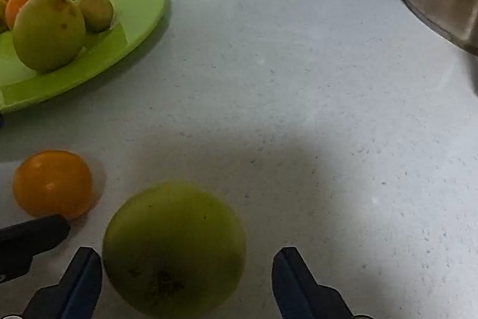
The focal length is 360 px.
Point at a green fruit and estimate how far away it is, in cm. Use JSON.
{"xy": [173, 244], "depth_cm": 10.7}
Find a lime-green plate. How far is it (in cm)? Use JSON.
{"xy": [0, 81], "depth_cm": 22.4}
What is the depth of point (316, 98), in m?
0.204
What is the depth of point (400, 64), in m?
0.225
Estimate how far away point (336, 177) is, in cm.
17.0
